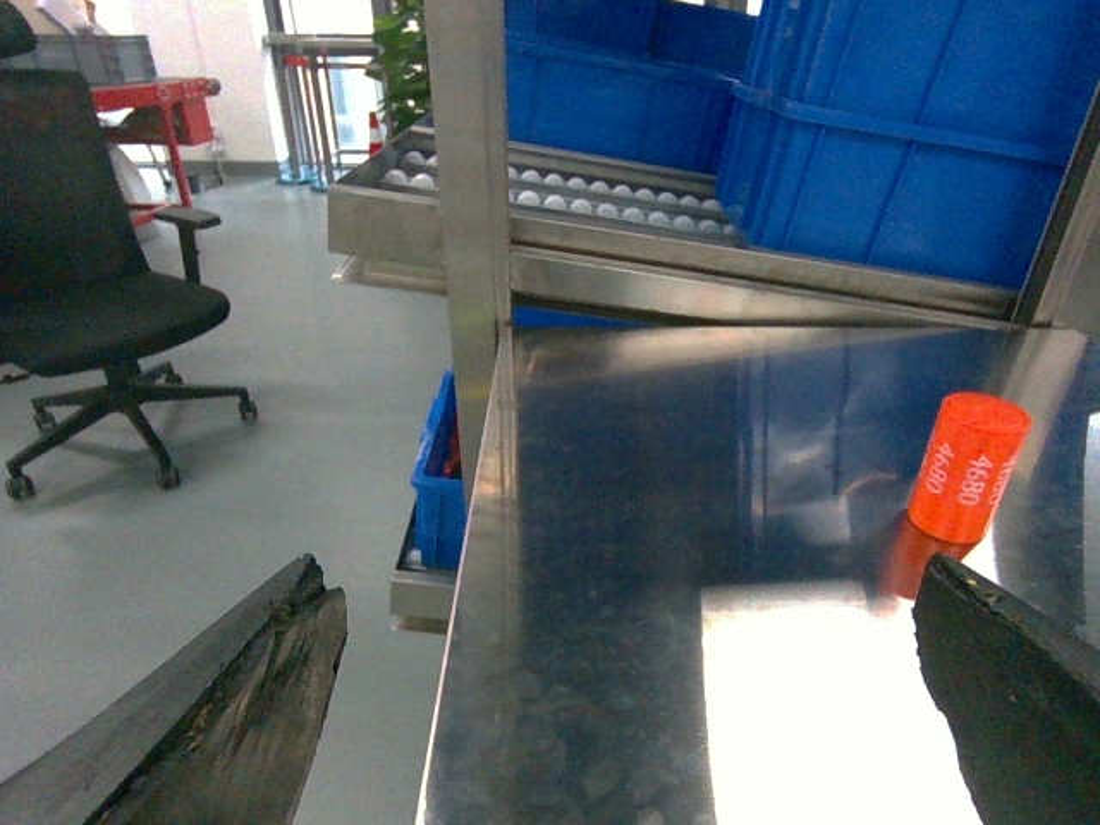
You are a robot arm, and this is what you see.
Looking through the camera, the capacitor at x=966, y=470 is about 0.402 meters away.
